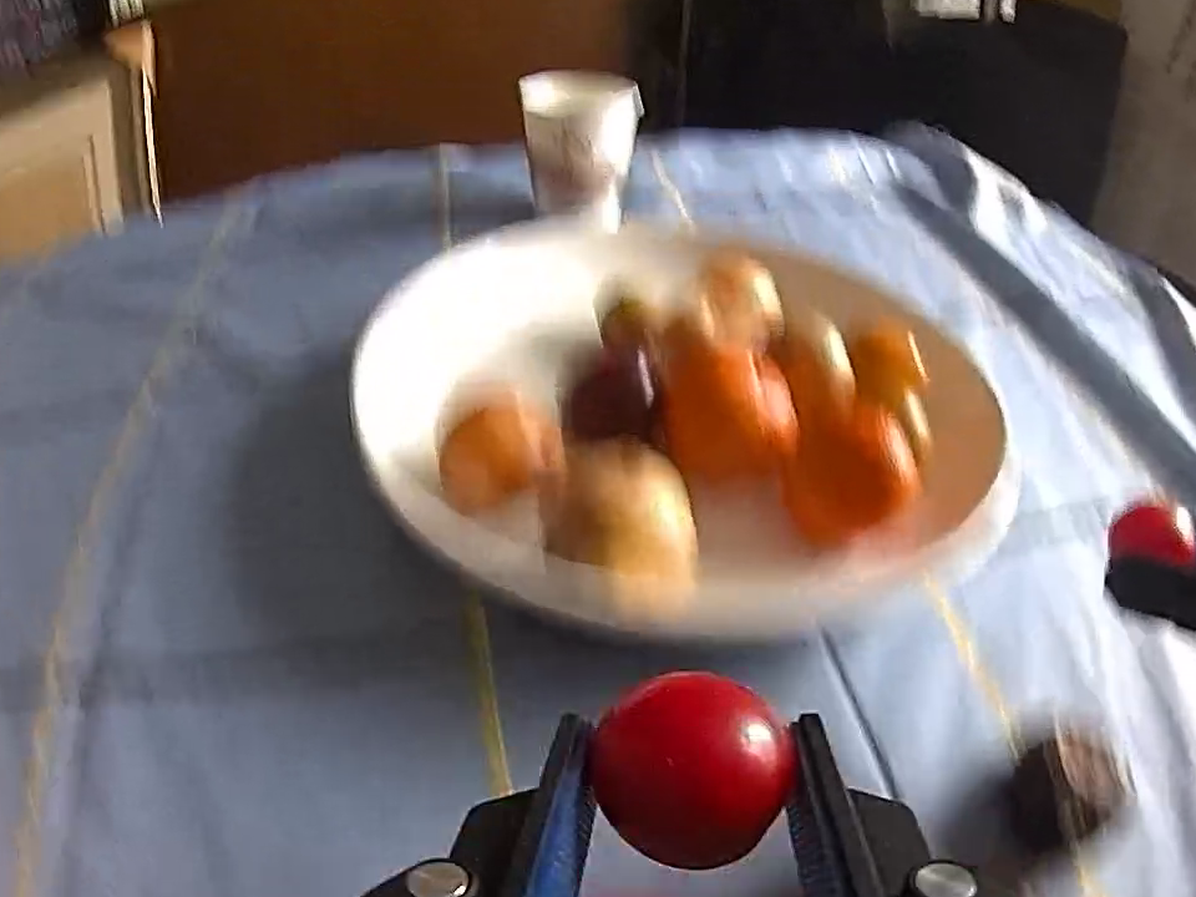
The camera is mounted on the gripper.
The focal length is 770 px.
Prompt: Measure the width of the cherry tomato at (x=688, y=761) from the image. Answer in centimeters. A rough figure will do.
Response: 3 centimeters

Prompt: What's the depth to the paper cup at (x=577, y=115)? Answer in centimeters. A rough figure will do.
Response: 38 centimeters

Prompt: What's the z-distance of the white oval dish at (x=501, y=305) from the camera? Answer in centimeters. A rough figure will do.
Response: 33 centimeters

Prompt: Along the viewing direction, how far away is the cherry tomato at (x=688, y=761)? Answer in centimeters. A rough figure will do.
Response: 10 centimeters

